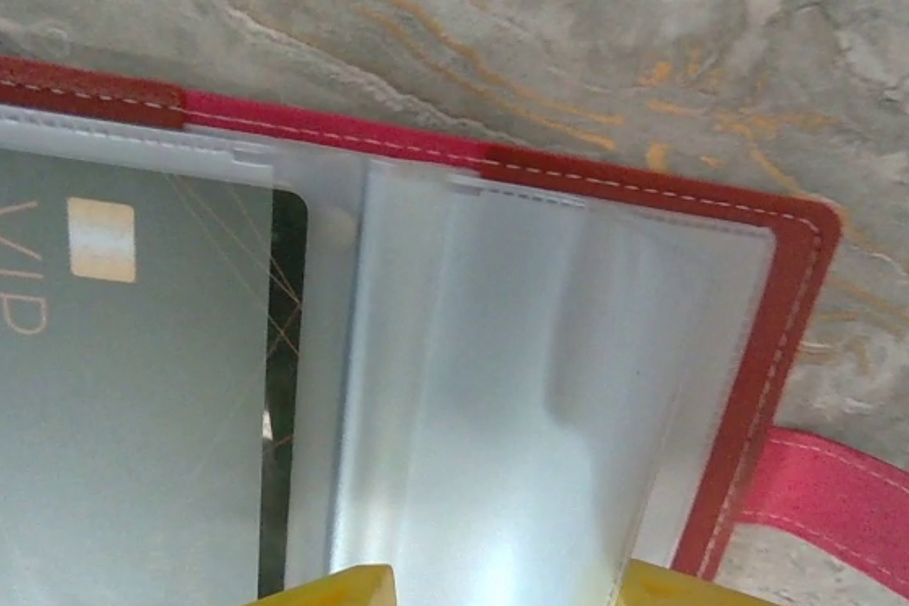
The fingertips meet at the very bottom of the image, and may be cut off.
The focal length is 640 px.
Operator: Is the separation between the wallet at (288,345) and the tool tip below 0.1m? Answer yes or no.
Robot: Yes
